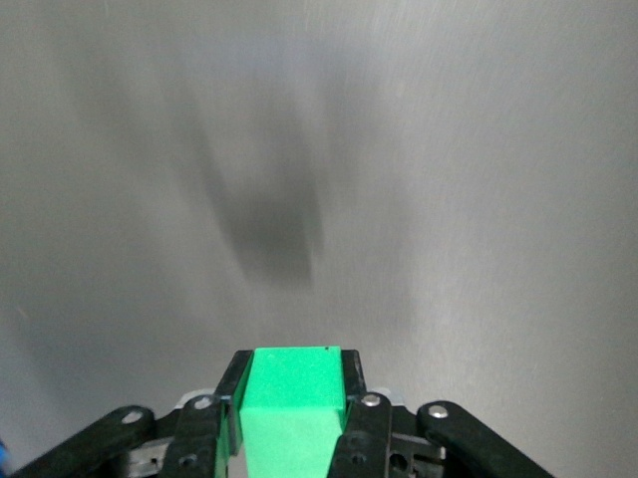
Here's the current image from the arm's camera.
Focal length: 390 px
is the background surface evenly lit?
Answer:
no, it's brighter in some areas, with a dark blurry patch near the middle.
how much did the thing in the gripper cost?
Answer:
i can't tell its price from a photo.
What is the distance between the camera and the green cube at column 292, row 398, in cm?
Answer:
12.7 centimetres
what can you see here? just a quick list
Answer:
a green block, black gripper fingers with screws, a grey metallic-looking surface
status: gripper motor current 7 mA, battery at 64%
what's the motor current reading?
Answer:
the gripper motor current is 7 mA.
